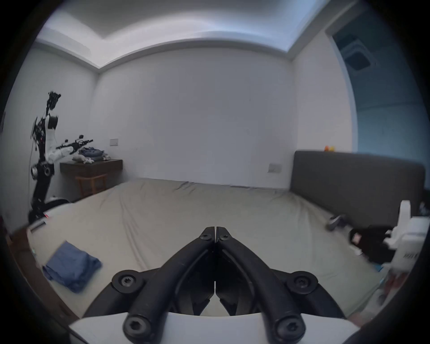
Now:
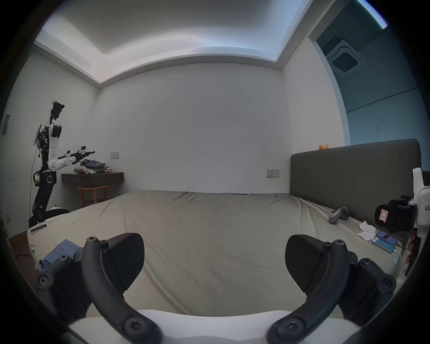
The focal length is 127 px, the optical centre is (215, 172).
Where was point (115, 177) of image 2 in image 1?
[114, 165]
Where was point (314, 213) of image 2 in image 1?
[313, 217]
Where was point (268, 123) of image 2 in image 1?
[274, 116]
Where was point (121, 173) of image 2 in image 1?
[120, 161]
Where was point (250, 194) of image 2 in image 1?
[251, 187]
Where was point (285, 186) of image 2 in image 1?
[286, 182]
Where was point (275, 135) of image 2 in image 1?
[280, 129]
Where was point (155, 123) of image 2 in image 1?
[156, 109]
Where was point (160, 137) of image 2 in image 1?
[161, 124]
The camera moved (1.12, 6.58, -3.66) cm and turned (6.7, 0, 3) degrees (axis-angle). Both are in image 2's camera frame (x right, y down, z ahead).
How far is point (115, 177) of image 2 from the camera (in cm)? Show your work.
Same point in image 1: (114, 165)
Lens distortion: too large to triangulate
Depth ≈ 134.8 cm
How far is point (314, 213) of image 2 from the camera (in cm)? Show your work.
Same point in image 1: (313, 217)
Lens distortion: too large to triangulate
Depth ≈ 72.1 cm
